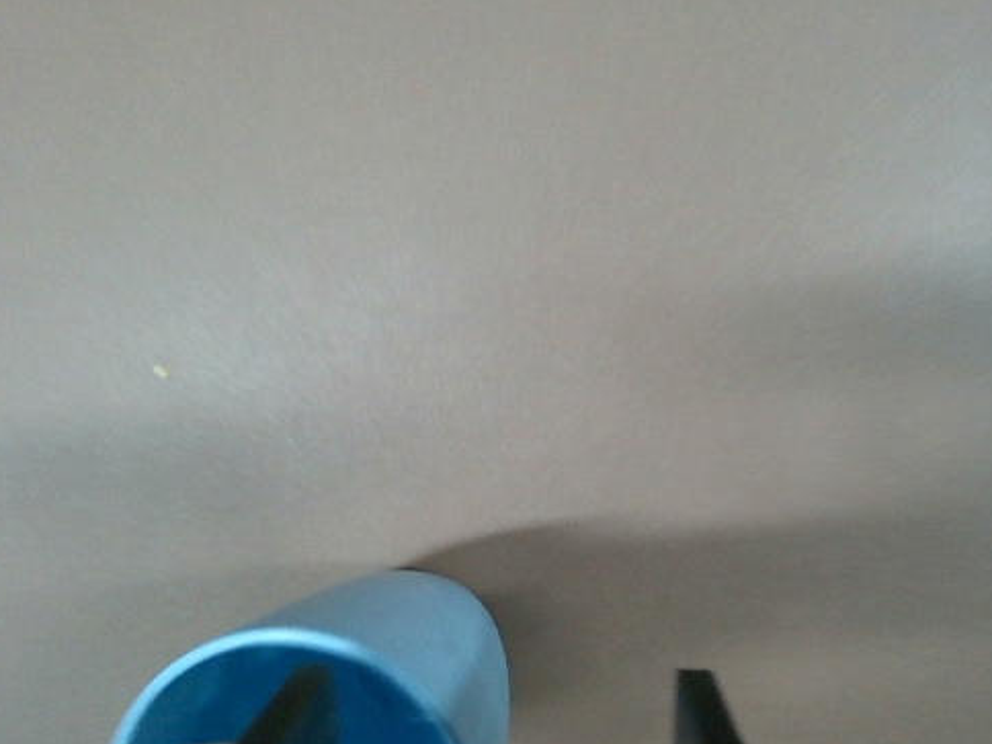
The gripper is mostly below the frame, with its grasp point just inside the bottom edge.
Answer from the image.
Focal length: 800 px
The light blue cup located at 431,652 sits 2.3cm from the gripper's fingertips.
